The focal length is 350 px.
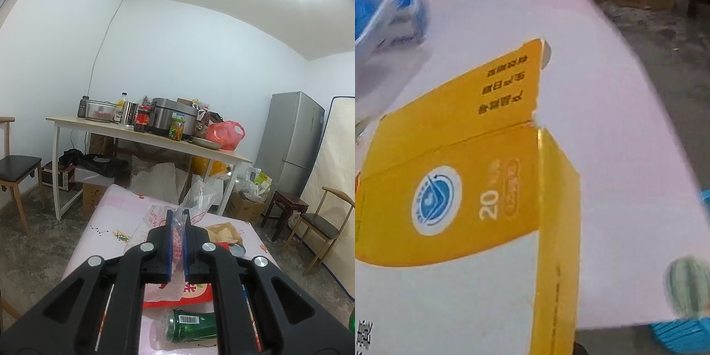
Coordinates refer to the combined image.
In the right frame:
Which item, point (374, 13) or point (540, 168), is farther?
point (374, 13)

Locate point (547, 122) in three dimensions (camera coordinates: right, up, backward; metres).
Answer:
(0.009, 0.030, -0.191)

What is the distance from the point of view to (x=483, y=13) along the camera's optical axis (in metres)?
0.276

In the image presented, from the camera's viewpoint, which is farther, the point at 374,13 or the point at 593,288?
the point at 374,13

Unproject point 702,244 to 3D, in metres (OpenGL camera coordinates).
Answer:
(0.084, -0.028, -0.151)

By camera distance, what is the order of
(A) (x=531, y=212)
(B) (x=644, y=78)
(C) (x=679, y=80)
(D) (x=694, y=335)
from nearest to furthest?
1. (A) (x=531, y=212)
2. (B) (x=644, y=78)
3. (D) (x=694, y=335)
4. (C) (x=679, y=80)

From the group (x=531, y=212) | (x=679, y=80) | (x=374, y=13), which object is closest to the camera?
(x=531, y=212)

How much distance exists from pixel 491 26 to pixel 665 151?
165mm

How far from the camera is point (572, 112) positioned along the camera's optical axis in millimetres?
198

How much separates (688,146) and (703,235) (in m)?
0.799

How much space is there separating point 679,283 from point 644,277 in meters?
0.018

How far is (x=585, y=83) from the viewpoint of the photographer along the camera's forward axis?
0.215 m

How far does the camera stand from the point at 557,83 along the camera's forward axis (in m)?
0.214

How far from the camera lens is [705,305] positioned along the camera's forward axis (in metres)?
0.133

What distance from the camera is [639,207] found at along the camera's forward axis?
16.1 centimetres

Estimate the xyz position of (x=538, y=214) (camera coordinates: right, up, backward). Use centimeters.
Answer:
(0.1, -0.7, -6.8)

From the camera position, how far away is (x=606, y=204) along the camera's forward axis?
161mm

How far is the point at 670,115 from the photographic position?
3.068 feet

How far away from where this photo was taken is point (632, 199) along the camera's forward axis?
6.43 inches

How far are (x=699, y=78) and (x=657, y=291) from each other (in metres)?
1.144

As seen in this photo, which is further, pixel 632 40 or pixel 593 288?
pixel 632 40

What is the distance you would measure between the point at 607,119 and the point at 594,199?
5.7 centimetres

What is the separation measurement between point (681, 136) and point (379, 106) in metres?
0.856
